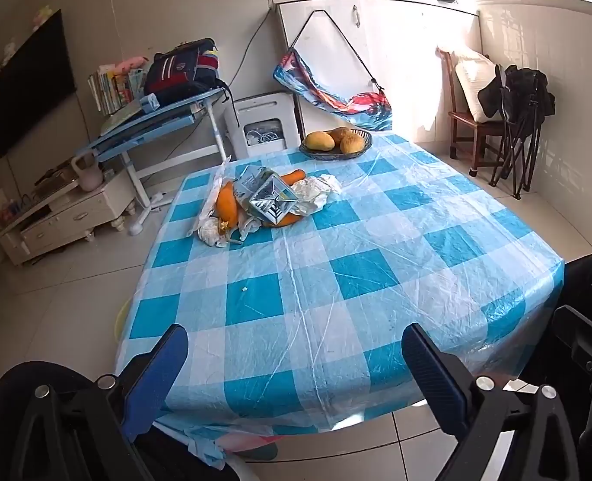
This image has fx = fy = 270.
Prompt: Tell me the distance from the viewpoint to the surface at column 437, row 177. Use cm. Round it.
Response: Approximately 37 cm.

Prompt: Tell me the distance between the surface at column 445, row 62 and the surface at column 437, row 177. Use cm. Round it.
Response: Approximately 134 cm.

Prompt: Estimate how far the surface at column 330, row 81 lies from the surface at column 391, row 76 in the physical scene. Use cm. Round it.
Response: Approximately 34 cm.

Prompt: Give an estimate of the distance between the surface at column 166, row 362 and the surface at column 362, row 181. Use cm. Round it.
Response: Approximately 38 cm.

